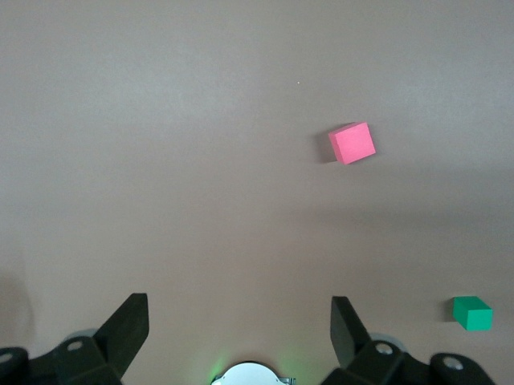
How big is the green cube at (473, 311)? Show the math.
Real span ≈ 7.2 cm
Endpoints: (473, 296), (473, 330)
Span in pixels = 330 − 296 = 34 px
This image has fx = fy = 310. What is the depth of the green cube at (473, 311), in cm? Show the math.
Depth = focal length × real span / span in pixels = 310 × 7.2 / 34 = 65.6 cm
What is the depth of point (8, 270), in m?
0.705
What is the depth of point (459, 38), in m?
0.568
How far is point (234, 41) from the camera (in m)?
0.581
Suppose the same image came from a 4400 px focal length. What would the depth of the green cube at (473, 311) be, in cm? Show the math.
Depth = focal length × real span / span in pixels = 4400 × 7.2 / 34 = 931.8 cm
